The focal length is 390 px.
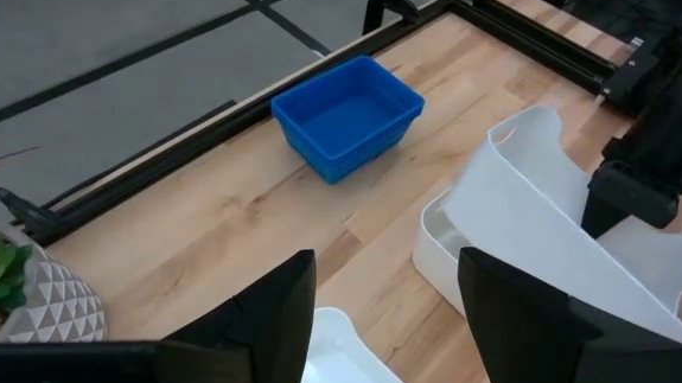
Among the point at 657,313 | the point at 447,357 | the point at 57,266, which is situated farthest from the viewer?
the point at 447,357

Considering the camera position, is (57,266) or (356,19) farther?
(356,19)

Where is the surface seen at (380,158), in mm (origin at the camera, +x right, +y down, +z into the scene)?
(51, -43, 501)

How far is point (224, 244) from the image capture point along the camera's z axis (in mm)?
417

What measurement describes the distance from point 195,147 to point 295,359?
1.432 feet

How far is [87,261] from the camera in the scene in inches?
15.56

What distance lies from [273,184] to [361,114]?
16.0 cm

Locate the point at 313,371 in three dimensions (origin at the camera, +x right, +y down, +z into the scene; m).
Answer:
(-0.025, 0.166, 0.350)

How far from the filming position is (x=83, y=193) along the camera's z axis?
1.390 feet

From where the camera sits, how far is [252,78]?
182.0 cm

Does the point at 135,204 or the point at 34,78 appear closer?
the point at 135,204

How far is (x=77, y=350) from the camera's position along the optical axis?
0.117 ft

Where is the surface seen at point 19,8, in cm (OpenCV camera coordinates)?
(-162.0, -92.0, 198.6)

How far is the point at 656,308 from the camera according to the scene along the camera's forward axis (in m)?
0.232

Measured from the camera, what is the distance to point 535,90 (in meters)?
0.606

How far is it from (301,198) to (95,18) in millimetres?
2157

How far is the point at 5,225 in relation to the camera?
27.6 centimetres

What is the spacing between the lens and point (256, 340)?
0.060m

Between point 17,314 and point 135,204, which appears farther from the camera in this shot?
point 135,204

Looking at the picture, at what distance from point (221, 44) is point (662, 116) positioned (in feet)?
6.559

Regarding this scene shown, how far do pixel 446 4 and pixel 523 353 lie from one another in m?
0.746

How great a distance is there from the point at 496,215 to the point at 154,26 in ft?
7.191

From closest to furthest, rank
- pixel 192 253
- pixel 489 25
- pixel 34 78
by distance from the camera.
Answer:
pixel 192 253, pixel 489 25, pixel 34 78
